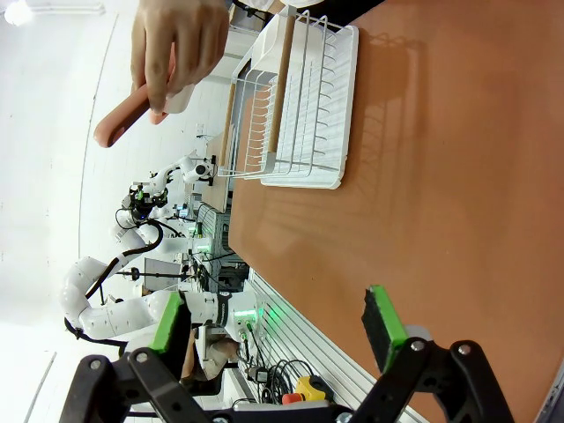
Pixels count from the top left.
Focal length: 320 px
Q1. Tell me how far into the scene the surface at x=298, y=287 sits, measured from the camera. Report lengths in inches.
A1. 26.0 in

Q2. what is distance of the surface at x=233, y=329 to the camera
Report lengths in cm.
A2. 108.8 cm

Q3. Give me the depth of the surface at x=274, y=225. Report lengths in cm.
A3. 81.3 cm

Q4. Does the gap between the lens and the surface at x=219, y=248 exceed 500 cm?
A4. no

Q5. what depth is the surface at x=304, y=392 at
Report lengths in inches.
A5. 25.8 in

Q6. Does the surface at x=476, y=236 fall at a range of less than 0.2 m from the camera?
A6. no

